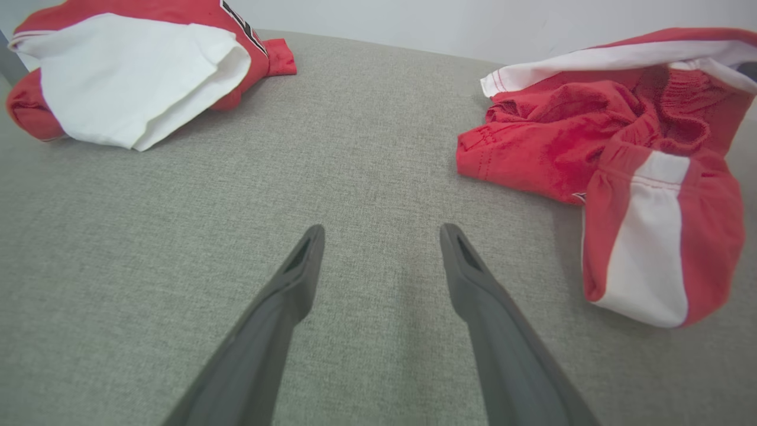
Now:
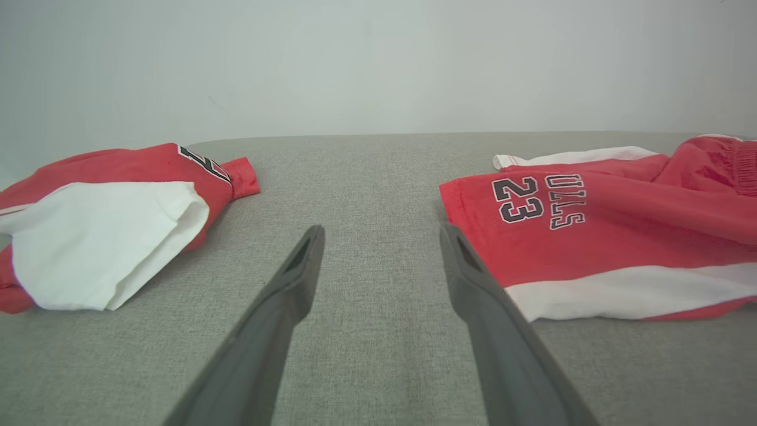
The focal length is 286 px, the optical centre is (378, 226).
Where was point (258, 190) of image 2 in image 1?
[294, 71]
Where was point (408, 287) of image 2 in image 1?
[444, 180]
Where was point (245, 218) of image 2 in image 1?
[279, 93]
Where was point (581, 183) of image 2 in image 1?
moved
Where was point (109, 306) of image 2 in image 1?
[137, 146]
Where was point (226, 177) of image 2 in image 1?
[263, 49]
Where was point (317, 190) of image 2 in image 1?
[357, 82]
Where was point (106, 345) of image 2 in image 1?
[133, 180]
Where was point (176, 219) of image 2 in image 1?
[216, 63]
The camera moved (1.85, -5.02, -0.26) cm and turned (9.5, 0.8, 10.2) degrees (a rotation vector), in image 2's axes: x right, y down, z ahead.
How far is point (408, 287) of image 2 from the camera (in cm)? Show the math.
In image 1: (444, 180)
Lens distortion: small
With the camera's turn undone = (444, 180) rotated by (-9.5, -0.8, -10.2) degrees = (434, 217)
Disparity in y = 217 - 287 = -70 px
Pixels from centre = 217 - 226 = -9 px
Depth = (focal length × move down - pixels from centre × move ahead) / disparity = (286 × (-5.02) - (-9) × (-0.26)) / (-70) = (-1435.72 - 2.34) / (-70) = -1438.06 / (-70) = 20.5 cm
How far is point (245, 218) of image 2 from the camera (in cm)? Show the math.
In image 1: (279, 93)
Lens distortion: small
With the camera's turn undone = (279, 93) rotated by (-9.5, -0.8, -10.2) degrees = (263, 165)
Disparity in y = 165 - 218 = -53 px
Pixels from centre = 165 - 226 = -61 px
Depth = (focal length × move down - pixels from centre × move ahead) / disparity = (286 × (-5.02) - (-61) × (-0.26)) / (-53) = (-1435.72 - 15.86) / (-53) = -1451.58 / (-53) = 27.4 cm
